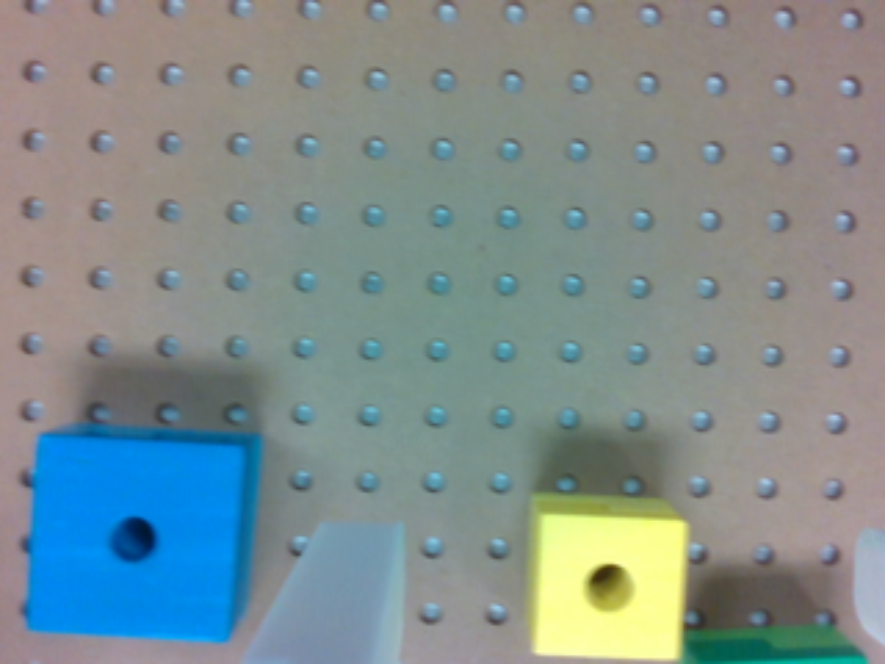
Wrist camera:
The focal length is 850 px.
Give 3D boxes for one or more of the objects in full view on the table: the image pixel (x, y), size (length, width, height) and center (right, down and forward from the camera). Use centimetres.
- blue block: [136, 532], [7.0, 6.9, 3.0], [-10.1, 6.7, 30.0] cm

